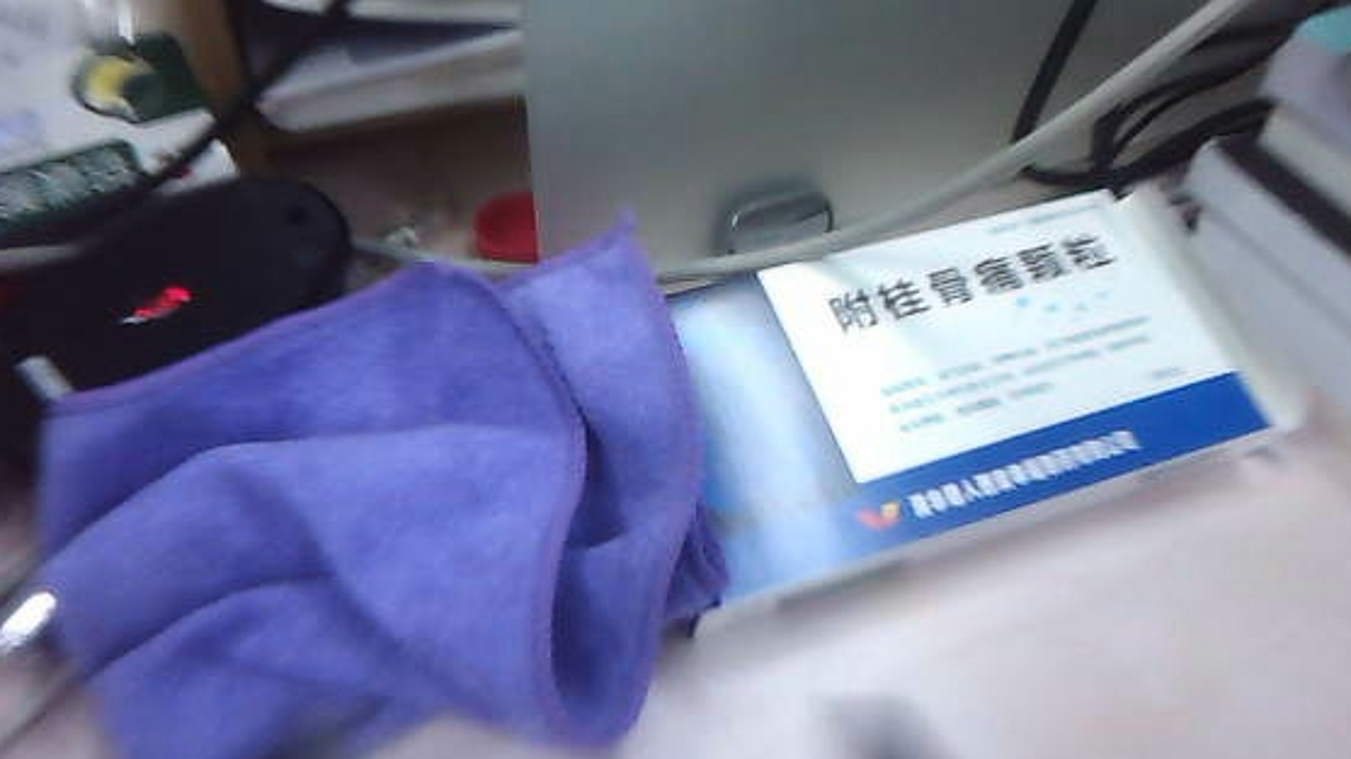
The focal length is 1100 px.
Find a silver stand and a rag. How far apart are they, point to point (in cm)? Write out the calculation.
Silver stand: at (881, 6), depth ≈ 35.8 cm
Rag: at (374, 515), depth ≈ 26.7 cm
Gap in the image plane ≈ 20.0 cm
Depth gap = 35.8 − 26.7 = 9.1 cm
Total distance = √(gap in the image plane² + depth gap²) = √(20.0² + 9.1²) = 22.0 cm
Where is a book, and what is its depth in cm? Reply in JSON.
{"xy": [1002, 345], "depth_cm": 33.8}
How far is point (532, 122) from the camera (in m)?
0.330
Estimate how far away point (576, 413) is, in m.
0.289
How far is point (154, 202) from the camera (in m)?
0.329
